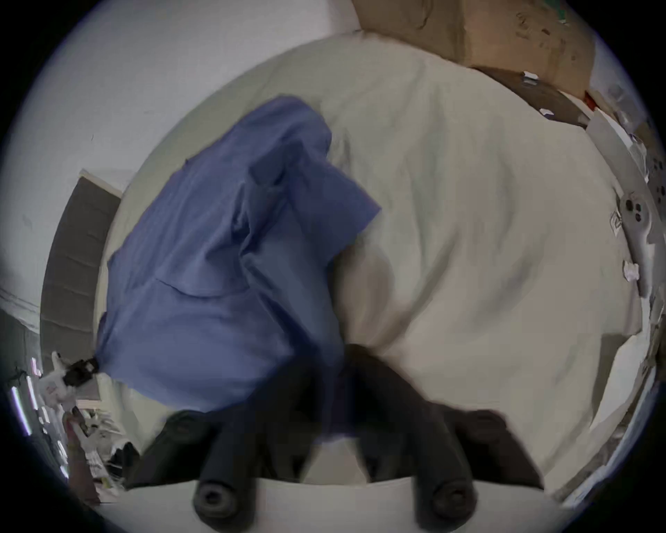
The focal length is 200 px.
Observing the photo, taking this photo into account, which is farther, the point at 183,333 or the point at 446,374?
the point at 183,333

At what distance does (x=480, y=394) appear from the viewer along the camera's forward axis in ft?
0.246

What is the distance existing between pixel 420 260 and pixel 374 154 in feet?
0.302

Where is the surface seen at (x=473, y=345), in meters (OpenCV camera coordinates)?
(0.078, 0.043, 0.085)

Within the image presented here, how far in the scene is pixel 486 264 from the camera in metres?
0.094

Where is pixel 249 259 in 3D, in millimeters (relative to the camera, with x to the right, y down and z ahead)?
(-60, -5, 133)

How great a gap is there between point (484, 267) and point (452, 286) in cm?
2.5

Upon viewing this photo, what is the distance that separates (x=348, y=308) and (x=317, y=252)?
0.041m

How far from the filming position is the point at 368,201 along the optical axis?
124 millimetres

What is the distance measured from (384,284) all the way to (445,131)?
145 mm

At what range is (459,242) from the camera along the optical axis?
0.103m

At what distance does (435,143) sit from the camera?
125mm

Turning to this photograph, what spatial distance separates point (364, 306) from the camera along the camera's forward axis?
110 millimetres

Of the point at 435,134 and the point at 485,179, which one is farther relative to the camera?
the point at 435,134

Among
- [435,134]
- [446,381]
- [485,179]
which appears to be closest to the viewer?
[446,381]

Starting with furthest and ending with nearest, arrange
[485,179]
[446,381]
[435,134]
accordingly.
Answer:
[435,134], [485,179], [446,381]

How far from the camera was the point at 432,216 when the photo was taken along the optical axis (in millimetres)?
112

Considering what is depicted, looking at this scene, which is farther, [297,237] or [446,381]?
[297,237]

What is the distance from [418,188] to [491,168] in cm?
6.9

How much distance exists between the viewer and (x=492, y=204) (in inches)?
3.97

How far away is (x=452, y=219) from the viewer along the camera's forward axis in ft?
0.352

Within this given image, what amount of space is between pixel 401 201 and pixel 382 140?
0.217 feet

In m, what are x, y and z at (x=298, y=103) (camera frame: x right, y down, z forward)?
(-0.038, -0.181, 0.168)
